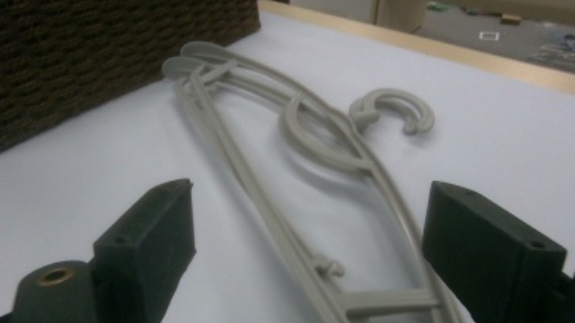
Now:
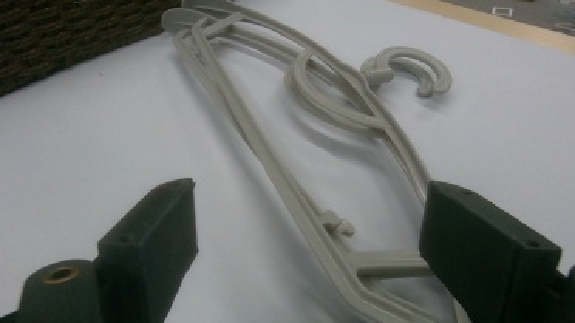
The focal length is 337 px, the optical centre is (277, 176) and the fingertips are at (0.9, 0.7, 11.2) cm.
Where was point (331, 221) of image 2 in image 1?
[322, 264]
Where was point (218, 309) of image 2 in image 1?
out of view
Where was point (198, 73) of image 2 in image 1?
[196, 117]
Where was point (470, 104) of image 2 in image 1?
[453, 140]
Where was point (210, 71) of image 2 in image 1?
[207, 116]
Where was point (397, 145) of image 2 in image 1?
[383, 185]
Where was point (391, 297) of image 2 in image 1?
out of view
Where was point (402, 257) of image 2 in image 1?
[392, 296]
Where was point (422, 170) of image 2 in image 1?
[407, 212]
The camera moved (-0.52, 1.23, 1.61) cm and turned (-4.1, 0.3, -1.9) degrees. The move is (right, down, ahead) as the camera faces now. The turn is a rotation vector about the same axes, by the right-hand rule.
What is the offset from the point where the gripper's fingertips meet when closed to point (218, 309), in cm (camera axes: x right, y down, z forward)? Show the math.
Match in image 1: out of view, so can't triangulate
Depth ≈ 17.2 cm
Right of the camera = (x − centre x) × depth ÷ focal length = (218 − 277) × 17.2 ÷ 337 = -3.0 cm
Down from the camera = (y − centre y) × depth ÷ focal length = (309 − 176) × 17.2 ÷ 337 = 6.8 cm
Offset = (right, down, depth) − fingertips = (-3.0, 6.8, 17.2) − (0.9, 0.7, 11.2) = (-3.9, 6.1, 6.0) cm
Would closing now pinch that exact spot? no
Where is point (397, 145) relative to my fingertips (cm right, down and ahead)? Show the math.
Match in image 1: (383, 185)
Lens distortion: small
Corrected for the turn = (383, 185) rotated by (4.1, -0.3, 1.9) degrees = (381, 164)
Disparity in y = 164 − 145 = 19 px
Pixels from centre = 164 − 176 = -12 px
Depth = (focal length × move down − pixels from centre × move ahead) ÷ disparity = (337 × 1.23 − (-12) × 1.61) ÷ 19 = (414.51 − (-19.32)) ÷ 19 = 433.83 ÷ 19 = 22.8 cm
Right of the camera = (x − centre x) × depth ÷ focal length = (397 − 277) × 22.8 ÷ 337 = 8.1 cm
Down from the camera = (y − centre y) × depth ÷ focal length = (145 − 176) × 22.8 ÷ 337 = -2.1 cm
Offset = (right, down, depth) − fingertips = (8.1, -2.1, 22.8) − (0.9, 0.7, 11.2) = (7.2, -2.8, 11.6) cm
Would closing now pinch that exact spot? no
